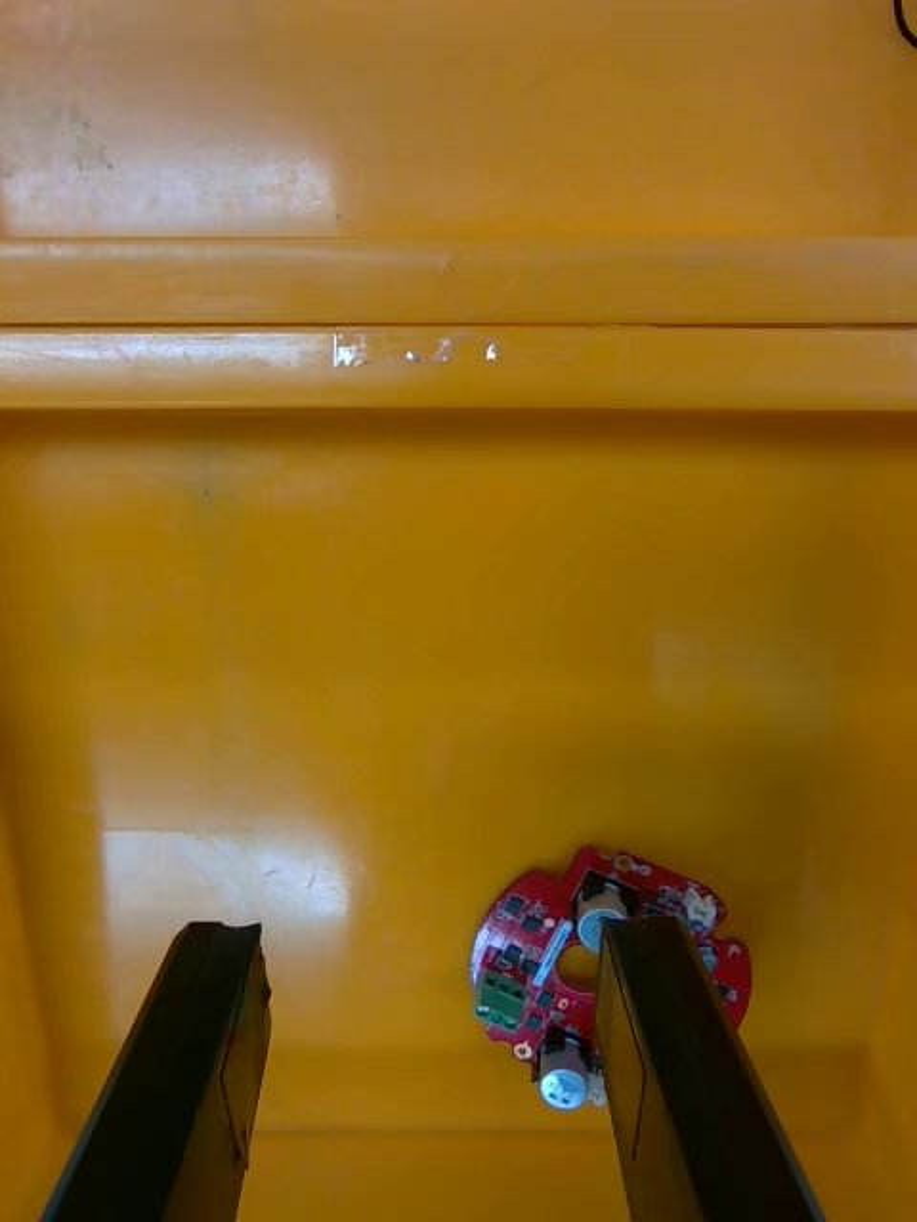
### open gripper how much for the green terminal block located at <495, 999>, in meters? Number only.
0.016

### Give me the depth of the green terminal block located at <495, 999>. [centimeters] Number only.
25.0

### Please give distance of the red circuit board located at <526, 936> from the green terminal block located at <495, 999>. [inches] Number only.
1.0

